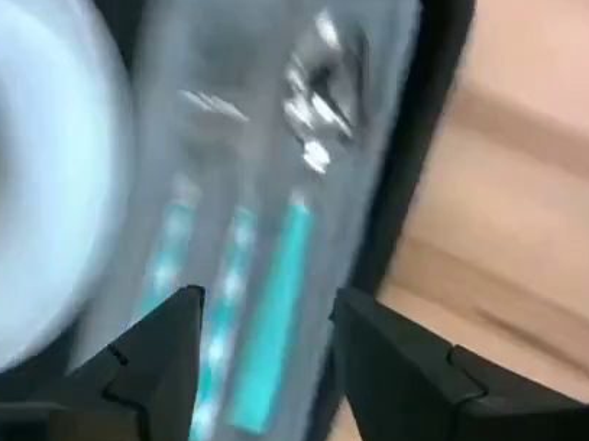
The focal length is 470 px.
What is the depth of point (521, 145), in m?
0.201
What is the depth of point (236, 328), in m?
0.223
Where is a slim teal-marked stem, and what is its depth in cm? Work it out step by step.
Pixel: (261, 365)
Edge pixels: (245, 430), (305, 201)
Apparent size = sqrt((305 - 245)^2 + (430 - 201)^2) = 237 px
Actual size: about 11.3 cm
Distance from the camera = focal length * actual size / apparent size = 470 * 11.3 / 237 = 22.4 cm
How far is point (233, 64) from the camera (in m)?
0.214
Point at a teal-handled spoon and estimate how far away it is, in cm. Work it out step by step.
Pixel: (323, 101)
Edge pixels: (267, 429), (335, 21)
Apparent size = sqrt((335 - 267)^2 + (429 - 21)^2) = 414 px
Actual size: about 18.7 cm
Distance from the camera = focal length * actual size / apparent size = 470 * 18.7 / 414 = 21.2 cm
